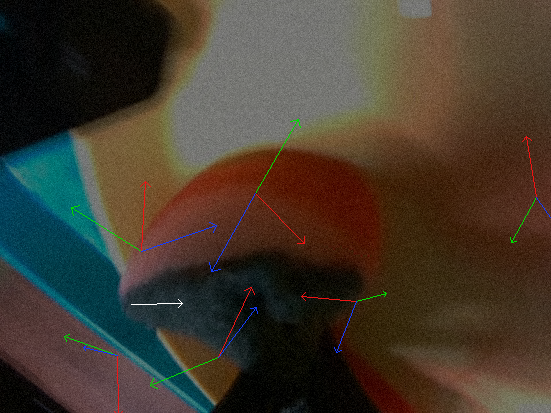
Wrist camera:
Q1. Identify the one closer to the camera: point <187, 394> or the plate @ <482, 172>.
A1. the plate @ <482, 172>

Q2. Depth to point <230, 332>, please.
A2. about 71 mm

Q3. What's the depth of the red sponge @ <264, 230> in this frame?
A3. about 67 mm

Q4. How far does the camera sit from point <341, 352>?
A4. about 74 mm

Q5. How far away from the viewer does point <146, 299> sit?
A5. about 82 mm

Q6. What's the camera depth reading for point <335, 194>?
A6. about 70 mm

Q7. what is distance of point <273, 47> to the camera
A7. about 63 mm

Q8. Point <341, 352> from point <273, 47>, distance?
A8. about 59 mm

